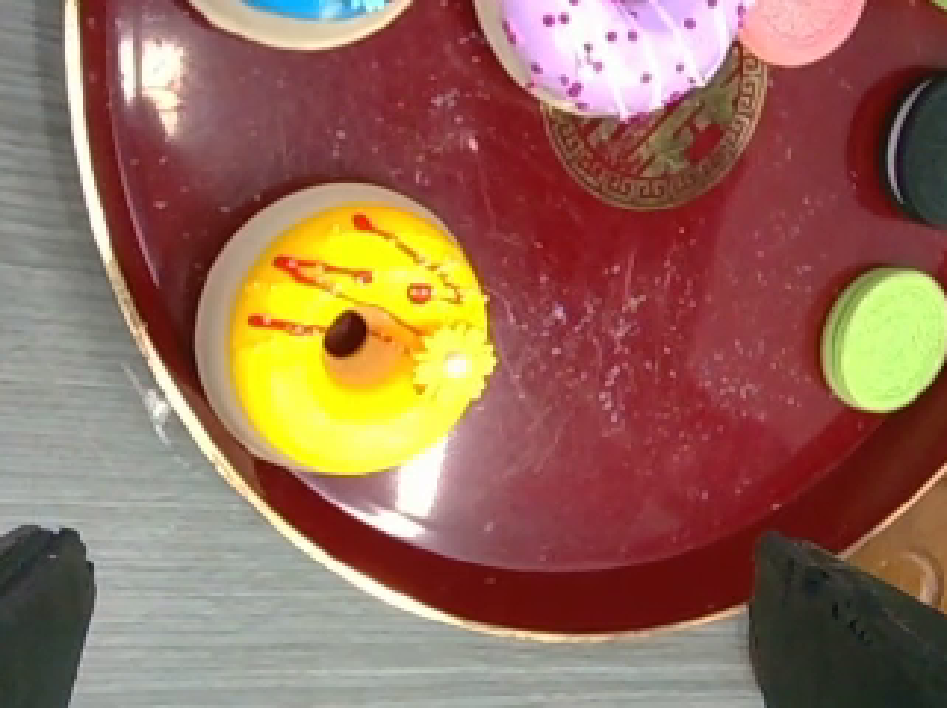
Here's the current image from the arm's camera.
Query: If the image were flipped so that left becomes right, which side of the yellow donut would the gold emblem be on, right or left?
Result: left
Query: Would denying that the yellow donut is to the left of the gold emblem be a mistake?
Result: yes
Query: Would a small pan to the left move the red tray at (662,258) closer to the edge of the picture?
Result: yes
